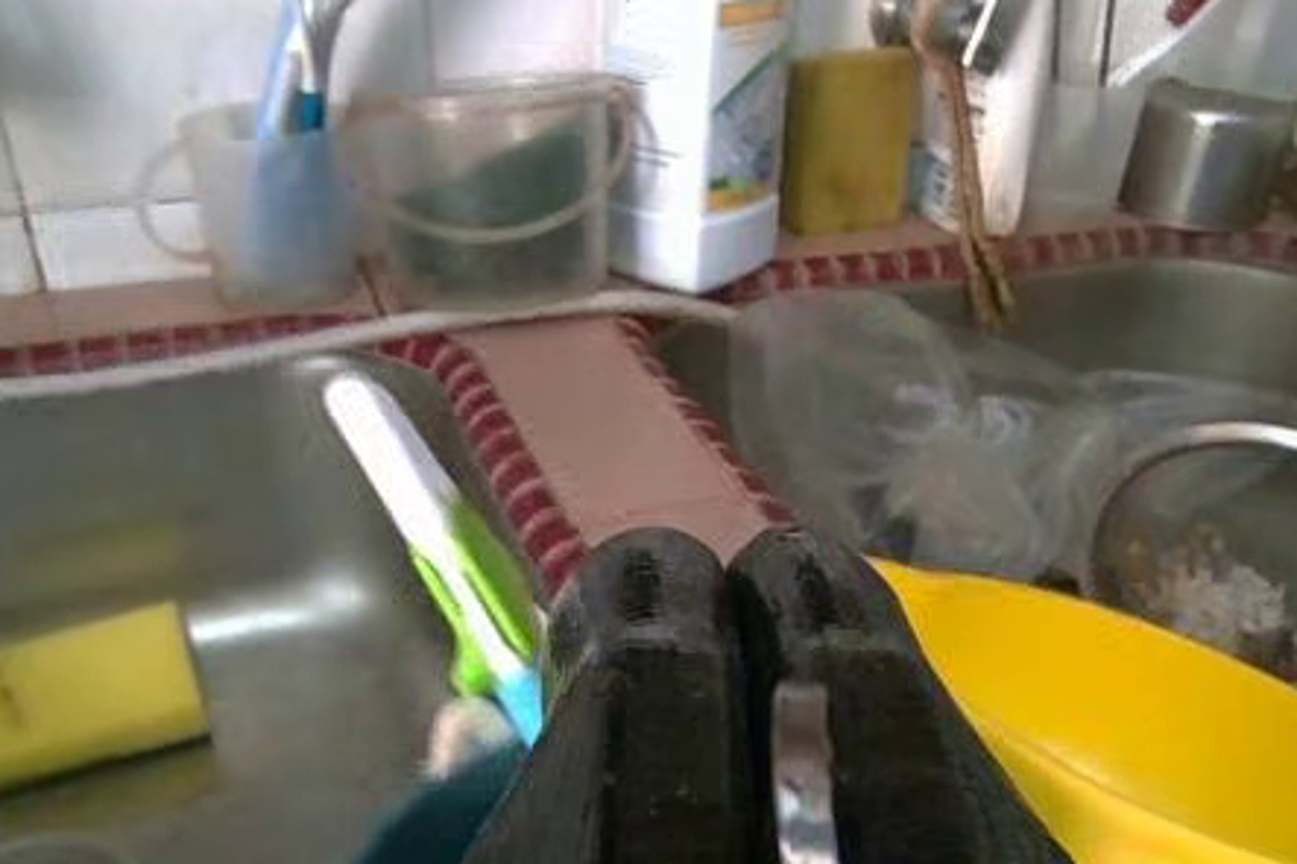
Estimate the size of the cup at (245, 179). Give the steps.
Real span ~ 8.5 cm
Edge pixels: (245, 106), (245, 306)
Span in pixels = 306 - 106 = 200 px
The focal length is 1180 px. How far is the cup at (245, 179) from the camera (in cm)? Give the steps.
Depth = focal length * real span / span in pixels = 1180 * 8.5 / 200 = 50.1 cm
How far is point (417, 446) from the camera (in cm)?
17.4
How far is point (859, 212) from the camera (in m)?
0.635
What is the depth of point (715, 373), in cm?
53.8
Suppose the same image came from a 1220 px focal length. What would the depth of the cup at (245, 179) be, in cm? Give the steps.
Depth = focal length * real span / span in pixels = 1220 * 8.5 / 200 = 51.9 cm
